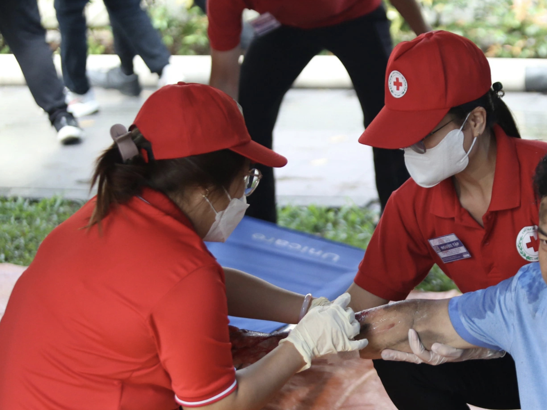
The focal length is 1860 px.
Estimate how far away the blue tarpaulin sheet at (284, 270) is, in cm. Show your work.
Edge pixels: (209, 251), (363, 251)
Physical size ≈ 38.2 cm
Size in the image = 363 - 209 = 154 px
Depth = focal length · physical size / size in the image = 1860 · 38.2 / 154 = 461.4 cm
